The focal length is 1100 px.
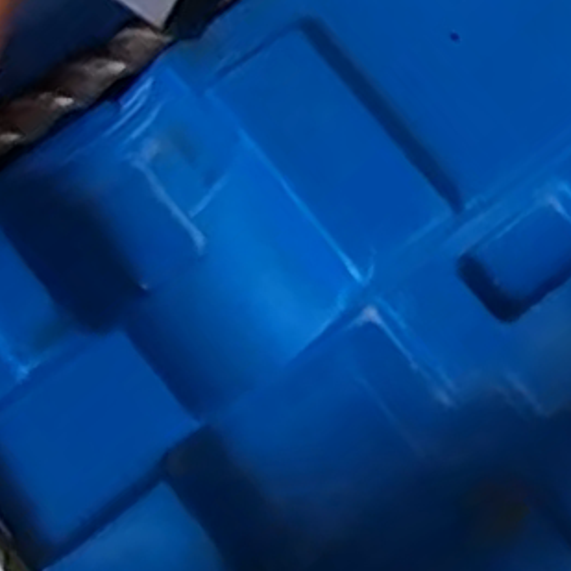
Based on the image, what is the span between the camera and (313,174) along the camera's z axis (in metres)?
0.356

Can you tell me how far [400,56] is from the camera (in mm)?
376

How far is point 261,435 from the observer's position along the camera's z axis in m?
0.361

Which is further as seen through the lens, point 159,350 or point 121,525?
point 159,350

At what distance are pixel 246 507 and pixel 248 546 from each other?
12 mm

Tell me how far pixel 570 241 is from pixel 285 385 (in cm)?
11.4

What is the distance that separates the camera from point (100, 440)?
0.353 meters

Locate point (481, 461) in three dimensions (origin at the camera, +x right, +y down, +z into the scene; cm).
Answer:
(6.5, 5.8, 36.2)

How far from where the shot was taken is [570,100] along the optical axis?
1.237ft

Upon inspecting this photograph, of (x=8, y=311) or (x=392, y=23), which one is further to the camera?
(x=392, y=23)

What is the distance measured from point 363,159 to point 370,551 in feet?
0.416

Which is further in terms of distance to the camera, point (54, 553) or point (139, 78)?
point (139, 78)

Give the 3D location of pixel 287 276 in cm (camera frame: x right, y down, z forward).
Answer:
(0.1, -0.3, 36.6)

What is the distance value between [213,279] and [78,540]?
0.098 metres

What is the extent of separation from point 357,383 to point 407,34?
12.1 cm

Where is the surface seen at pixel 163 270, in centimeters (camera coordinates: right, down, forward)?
(-4.2, -0.5, 37.8)

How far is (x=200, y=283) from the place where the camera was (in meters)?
0.377

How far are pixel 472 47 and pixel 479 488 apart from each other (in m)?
0.151

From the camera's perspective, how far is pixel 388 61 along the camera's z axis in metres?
0.375

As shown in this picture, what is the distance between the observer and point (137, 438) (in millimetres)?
355

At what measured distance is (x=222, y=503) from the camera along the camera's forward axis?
1.152 ft
